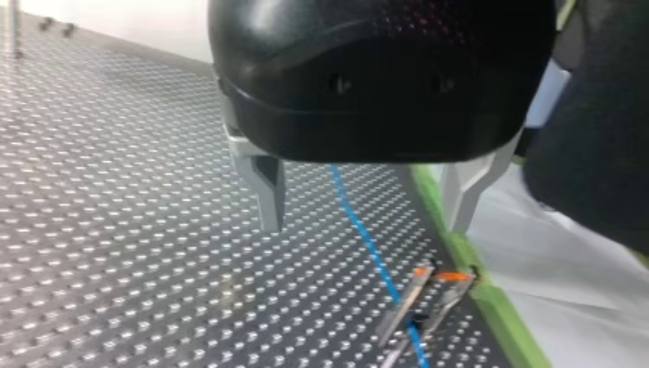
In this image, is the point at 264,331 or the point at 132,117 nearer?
the point at 264,331

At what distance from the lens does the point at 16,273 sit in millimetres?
337

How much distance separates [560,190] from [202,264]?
0.70 meters

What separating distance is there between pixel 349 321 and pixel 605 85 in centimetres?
66.0

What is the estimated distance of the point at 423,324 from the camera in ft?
0.86

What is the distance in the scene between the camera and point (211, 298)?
1.250ft

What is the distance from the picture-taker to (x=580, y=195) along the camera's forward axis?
83.5 cm

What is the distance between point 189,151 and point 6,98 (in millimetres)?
196

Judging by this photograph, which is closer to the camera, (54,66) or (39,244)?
(39,244)

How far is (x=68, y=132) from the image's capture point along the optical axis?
19.44 inches

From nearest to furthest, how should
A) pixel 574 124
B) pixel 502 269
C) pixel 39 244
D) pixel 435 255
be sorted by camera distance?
pixel 39 244 → pixel 435 255 → pixel 502 269 → pixel 574 124

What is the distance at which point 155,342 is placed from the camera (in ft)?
1.09

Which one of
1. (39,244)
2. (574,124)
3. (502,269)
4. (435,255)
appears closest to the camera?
(39,244)

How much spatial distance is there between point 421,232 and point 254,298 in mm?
263

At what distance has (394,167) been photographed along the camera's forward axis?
2.336 ft

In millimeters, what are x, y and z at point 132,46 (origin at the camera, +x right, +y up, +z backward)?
(-309, 237, -731)

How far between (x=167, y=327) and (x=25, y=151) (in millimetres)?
244

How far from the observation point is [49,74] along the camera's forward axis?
0.58 metres

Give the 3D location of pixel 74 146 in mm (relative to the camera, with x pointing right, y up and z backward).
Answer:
(-262, 53, -479)

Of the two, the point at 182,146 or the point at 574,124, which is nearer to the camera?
the point at 182,146

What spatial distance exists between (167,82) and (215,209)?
293mm

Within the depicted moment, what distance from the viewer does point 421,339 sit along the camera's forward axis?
257 millimetres

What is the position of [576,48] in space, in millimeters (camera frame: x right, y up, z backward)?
(617, 376, -1168)
